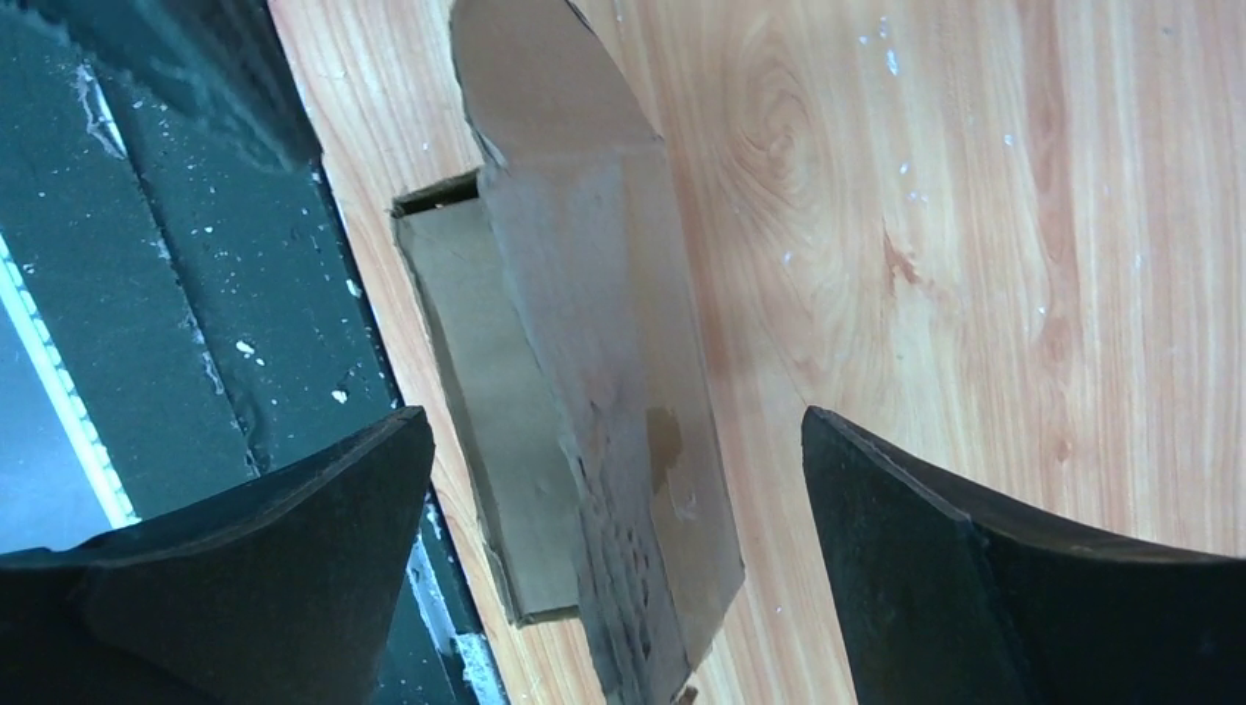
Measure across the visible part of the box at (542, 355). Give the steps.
Real size: about 6.0 cm
Edge pixels: (441, 377), (697, 323)
Apparent size = sqrt((697 - 441)^2 + (377 - 323)^2) = 262 px
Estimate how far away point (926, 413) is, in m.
0.259
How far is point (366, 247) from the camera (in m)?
0.238
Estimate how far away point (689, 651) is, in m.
0.130
